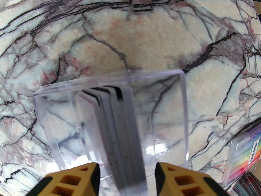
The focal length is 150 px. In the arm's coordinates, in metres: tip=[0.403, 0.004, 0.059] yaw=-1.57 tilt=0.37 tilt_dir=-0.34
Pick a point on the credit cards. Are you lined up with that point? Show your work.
Credit cards: at (125, 124)
Spot straight below the gripper: (132, 157)
Offset right in the picture ≈ -0.004 m
Offset up in the picture ≈ 0.026 m
Picture right, in the arm's axes = (cos(yaw), sin(yaw)) = (cos(-1.57), sin(-1.57)) = (0.001, -1.000)
Picture up, in the arm's axes = (-sin(yaw), cos(yaw)) = (1.000, 0.001)
Move = offset right · picture right + offset up · picture up = -0.004 · (0.001, -1.000) + 0.026 · (1.000, 0.001) = (0.026, 0.004) m
Target = tip + move = (0.403, 0.004) + (0.026, 0.004) = (0.429, 0.008) m
Length of the move = √(0.026² + 0.004²) = 0.026 m
Lined up (within 0.02 m)? 0.026 ≥ 0.02, so no
